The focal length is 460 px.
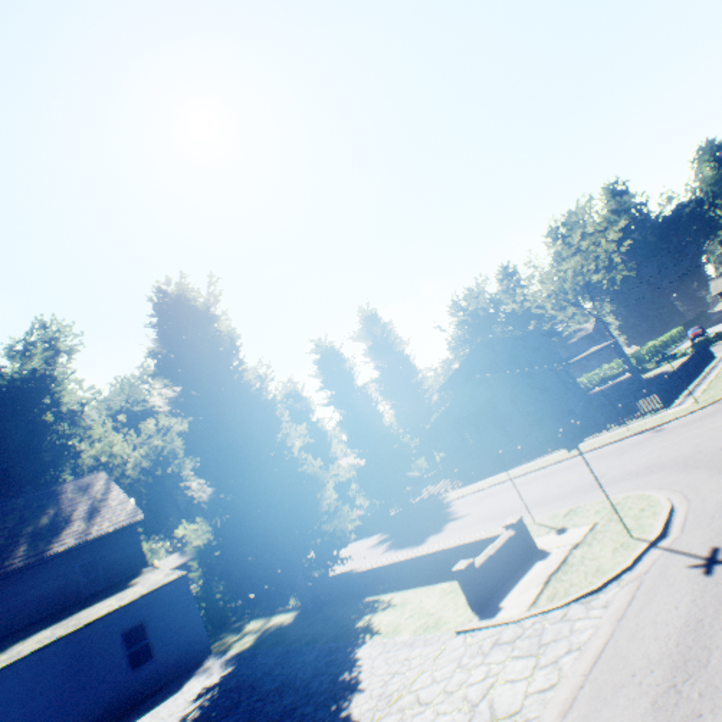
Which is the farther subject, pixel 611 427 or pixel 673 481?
pixel 611 427

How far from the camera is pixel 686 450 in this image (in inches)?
586

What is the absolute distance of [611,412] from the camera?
25267 millimetres

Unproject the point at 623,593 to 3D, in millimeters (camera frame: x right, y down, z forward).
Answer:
(4570, 4026, 8371)

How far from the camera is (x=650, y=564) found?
889 cm

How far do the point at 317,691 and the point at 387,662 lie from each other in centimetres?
184

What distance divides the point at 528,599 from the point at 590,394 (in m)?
41.2

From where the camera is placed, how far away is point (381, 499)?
38.4 meters

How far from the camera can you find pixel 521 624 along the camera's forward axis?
900cm

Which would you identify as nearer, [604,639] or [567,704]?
[567,704]

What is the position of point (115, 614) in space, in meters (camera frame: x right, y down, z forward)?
(-9.89, 10.17, 19.03)

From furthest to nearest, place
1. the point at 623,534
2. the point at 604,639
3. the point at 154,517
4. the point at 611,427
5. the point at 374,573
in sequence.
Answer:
the point at 154,517
the point at 611,427
the point at 374,573
the point at 623,534
the point at 604,639

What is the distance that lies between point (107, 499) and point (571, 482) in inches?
973

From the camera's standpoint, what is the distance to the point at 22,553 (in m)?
22.5

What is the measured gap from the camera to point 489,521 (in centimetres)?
1894

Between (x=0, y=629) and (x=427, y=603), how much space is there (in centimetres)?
1978

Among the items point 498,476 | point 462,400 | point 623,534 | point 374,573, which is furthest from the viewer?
point 462,400

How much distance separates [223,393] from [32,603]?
13.1 metres

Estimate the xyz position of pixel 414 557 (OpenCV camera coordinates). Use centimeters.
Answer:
(174, 637, 1548)

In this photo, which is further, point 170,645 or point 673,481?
point 170,645

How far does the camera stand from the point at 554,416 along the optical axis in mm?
33916

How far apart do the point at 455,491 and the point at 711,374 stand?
55.4ft

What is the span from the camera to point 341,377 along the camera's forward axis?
39.2 metres
